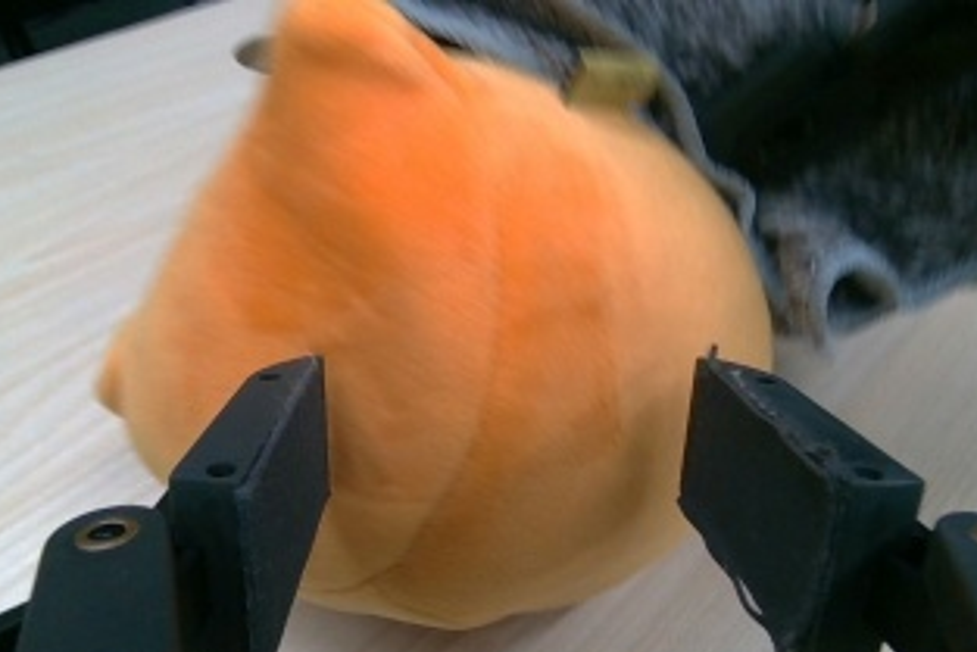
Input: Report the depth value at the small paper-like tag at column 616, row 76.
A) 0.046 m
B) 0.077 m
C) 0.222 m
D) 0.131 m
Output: D)
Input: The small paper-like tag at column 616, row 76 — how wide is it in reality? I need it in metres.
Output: 0.011 m
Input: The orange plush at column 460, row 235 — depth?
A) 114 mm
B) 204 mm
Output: A)
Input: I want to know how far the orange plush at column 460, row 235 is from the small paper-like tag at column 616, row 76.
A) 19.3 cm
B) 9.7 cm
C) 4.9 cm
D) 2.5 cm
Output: C)
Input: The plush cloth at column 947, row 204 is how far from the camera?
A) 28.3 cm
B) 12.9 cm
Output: B)
